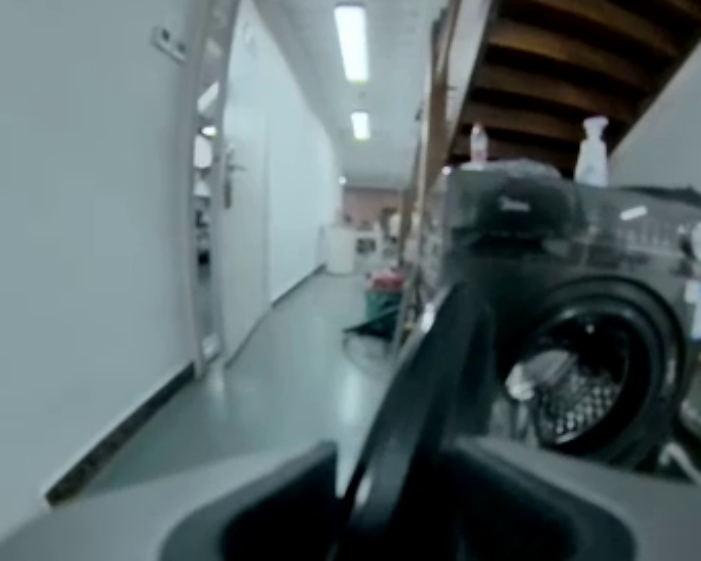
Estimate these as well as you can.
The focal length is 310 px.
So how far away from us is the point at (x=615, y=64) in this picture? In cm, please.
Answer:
About 120.3 cm from the camera.
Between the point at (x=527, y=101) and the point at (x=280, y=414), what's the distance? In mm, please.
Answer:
Just about 2244 mm.
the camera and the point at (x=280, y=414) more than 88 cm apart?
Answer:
yes
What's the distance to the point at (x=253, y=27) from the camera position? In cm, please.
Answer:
That's 150.8 cm.
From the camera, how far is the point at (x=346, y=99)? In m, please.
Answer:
The point at (x=346, y=99) sits about 3.733 m away.
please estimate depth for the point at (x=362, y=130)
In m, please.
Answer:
About 4.061 m from the camera.
